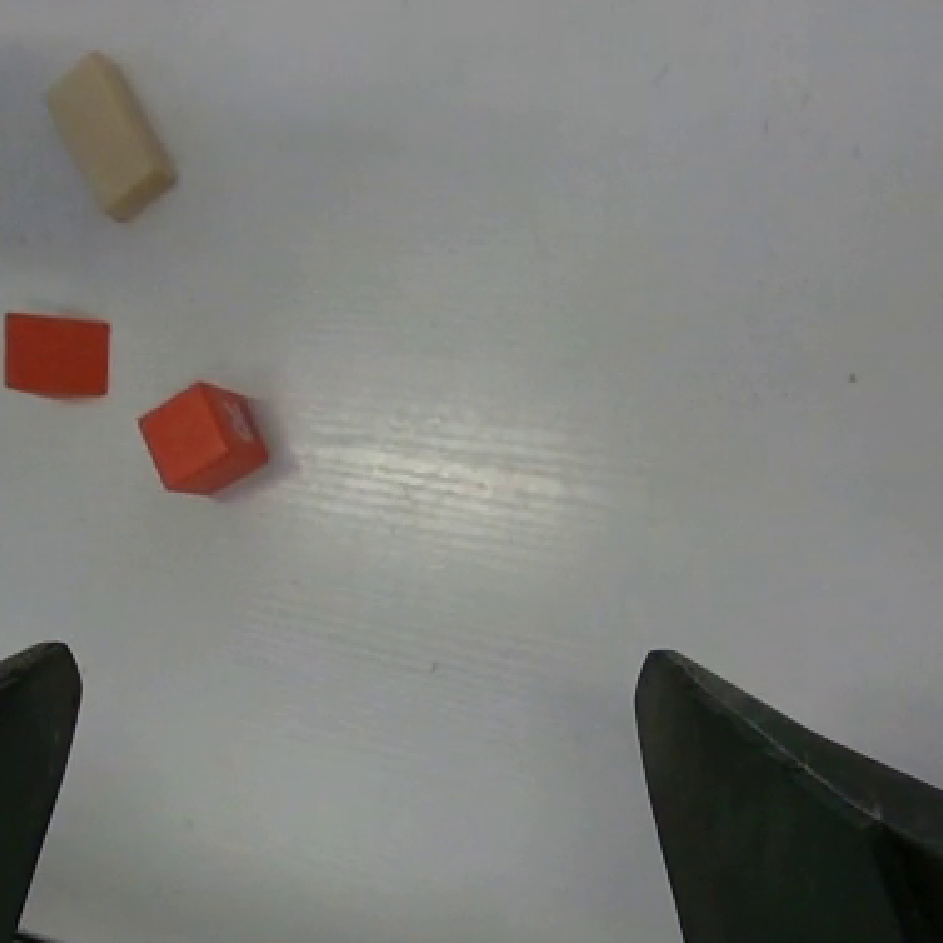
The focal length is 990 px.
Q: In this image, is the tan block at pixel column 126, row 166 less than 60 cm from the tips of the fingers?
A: yes
